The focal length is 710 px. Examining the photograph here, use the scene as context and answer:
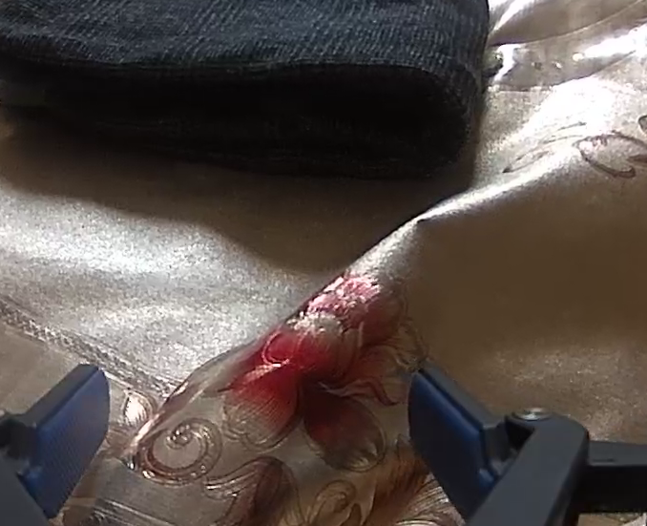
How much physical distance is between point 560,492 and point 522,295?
0.402ft

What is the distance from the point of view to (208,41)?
0.26 m

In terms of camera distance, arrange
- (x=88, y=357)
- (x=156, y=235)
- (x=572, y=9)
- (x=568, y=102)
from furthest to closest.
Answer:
(x=572, y=9), (x=568, y=102), (x=156, y=235), (x=88, y=357)

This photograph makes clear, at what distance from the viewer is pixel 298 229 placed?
0.24 m

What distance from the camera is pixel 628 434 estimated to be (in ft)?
0.58

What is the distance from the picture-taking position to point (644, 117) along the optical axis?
0.23 m

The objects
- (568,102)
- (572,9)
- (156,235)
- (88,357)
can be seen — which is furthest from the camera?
(572,9)

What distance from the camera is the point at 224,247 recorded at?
0.23 meters

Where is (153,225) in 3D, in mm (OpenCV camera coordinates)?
(-58, -12, 238)

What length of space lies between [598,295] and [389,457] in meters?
0.08

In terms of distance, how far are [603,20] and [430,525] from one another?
0.25 metres

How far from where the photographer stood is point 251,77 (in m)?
0.24

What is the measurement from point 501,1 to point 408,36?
11.7 cm

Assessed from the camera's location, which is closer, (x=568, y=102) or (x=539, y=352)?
(x=539, y=352)

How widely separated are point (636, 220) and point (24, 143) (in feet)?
0.78

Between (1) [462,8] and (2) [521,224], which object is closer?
(2) [521,224]

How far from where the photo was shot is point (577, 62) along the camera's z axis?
29.4 centimetres

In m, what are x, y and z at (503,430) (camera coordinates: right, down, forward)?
(0.025, 0.023, 0.095)

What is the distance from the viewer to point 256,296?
212 mm

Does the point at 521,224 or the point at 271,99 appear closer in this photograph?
the point at 521,224

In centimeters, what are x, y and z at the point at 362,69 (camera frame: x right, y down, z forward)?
(1.4, -6.5, 23.2)

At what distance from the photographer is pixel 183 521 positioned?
0.14 meters

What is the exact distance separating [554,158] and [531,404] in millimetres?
82
